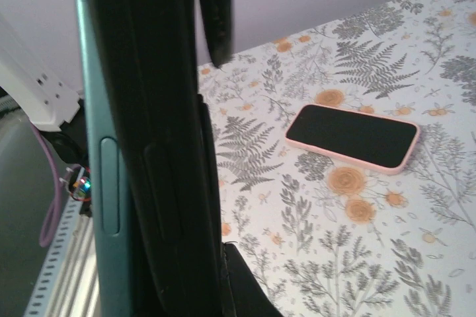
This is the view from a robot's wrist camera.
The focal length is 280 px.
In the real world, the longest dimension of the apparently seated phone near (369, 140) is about fifteen centimetres.
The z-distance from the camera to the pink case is thirty-five centimetres.
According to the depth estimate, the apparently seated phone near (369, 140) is thirty-five centimetres from the camera.
